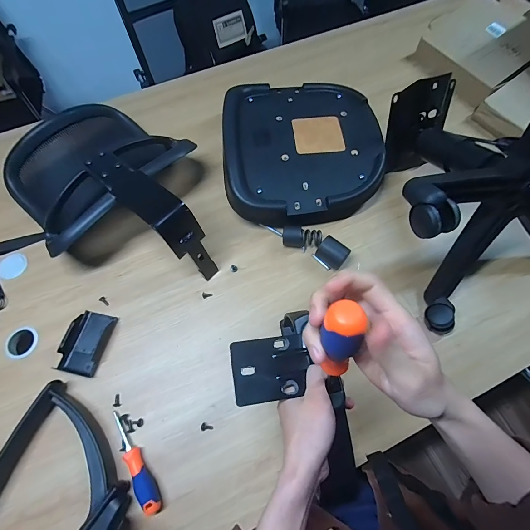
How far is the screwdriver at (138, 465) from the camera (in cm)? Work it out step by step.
Opposite edges: (115, 410), (151, 515)
Actual size parallel to the image plane: about 19.8 cm
Size in the image = sqrt((151 - 115)^2 + (515 - 410)^2) = 111 px
Focal length: about 300 px
Depth = focal length * actual size / size in the image = 300 * 19.8 / 111 = 53.5 cm
